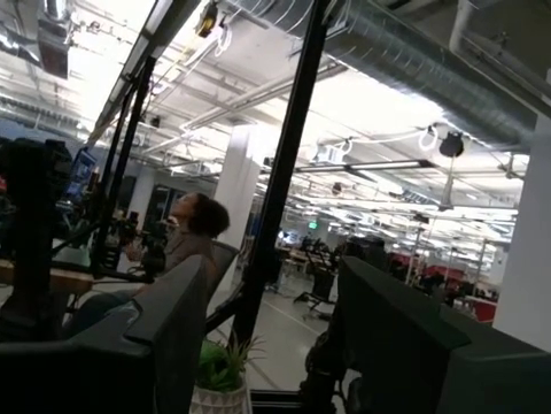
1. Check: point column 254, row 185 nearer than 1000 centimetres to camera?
yes
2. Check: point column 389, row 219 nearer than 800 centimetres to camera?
yes
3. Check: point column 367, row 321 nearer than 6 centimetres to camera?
no
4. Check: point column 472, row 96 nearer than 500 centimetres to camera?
yes
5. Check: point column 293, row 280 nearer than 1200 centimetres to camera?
yes
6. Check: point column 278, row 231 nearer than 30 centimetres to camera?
no
